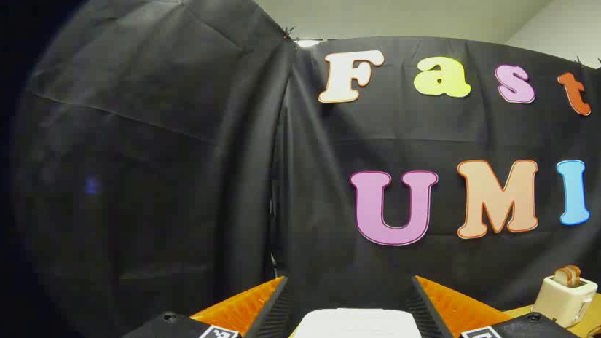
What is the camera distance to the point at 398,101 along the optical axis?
81.7 cm

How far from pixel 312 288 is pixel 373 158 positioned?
1.832 feet

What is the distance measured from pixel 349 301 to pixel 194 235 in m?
0.538

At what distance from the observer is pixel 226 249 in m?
0.616

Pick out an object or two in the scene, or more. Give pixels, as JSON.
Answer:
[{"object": "toaster", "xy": [567, 301]}]

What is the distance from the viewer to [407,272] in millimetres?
608

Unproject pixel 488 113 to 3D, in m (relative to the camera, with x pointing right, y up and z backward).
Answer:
(0.688, 0.256, -0.642)

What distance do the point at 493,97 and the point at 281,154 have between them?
2.924 ft

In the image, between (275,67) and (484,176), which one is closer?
(484,176)

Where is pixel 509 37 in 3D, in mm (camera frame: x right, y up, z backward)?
(1780, 1461, -1130)

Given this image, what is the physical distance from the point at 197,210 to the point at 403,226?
595mm

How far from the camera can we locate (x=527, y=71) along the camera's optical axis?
0.572 m

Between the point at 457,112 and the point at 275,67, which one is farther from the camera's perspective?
the point at 275,67

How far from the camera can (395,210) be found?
0.680 metres

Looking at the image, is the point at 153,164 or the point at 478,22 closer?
the point at 153,164

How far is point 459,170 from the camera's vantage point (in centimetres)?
62.0

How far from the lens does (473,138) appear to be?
0.645m

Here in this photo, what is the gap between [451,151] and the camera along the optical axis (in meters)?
0.662
